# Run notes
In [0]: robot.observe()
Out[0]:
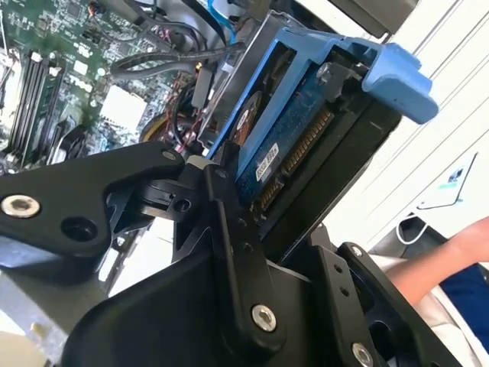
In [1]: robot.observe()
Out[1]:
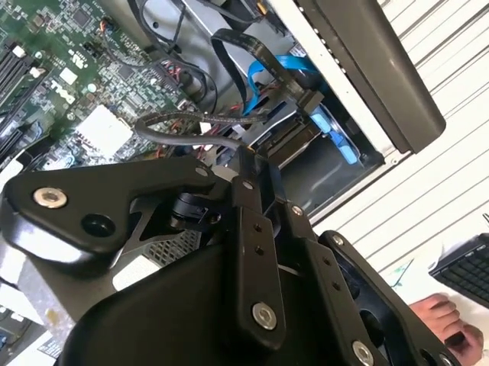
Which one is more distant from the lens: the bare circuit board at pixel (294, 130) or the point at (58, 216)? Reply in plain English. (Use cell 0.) The bare circuit board at pixel (294, 130) is further.
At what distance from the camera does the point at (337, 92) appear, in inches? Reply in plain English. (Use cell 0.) Looks like 3.7 in.
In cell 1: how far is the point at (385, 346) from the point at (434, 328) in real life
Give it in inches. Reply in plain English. They're about 28.8 in apart.
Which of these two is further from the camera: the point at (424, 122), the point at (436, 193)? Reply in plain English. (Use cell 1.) The point at (436, 193) is farther.
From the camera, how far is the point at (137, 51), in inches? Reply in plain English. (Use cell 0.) I'd say 13.2 in.
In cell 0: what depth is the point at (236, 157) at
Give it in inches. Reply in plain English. Depth: 5.4 in.
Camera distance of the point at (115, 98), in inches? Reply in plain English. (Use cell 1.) About 12.5 in.
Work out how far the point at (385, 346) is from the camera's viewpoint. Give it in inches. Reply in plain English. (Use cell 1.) The depth is 3.3 in.
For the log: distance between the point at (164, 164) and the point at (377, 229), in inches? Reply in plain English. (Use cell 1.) roughly 16.4 in
